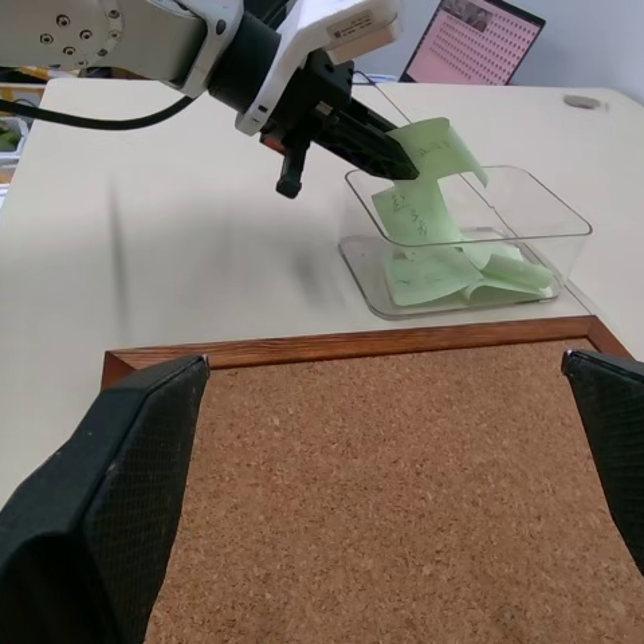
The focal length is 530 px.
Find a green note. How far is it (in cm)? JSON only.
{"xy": [431, 141], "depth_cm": 33.1}
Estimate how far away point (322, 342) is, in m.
0.290
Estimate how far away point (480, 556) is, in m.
0.209
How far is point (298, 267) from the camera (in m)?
0.357
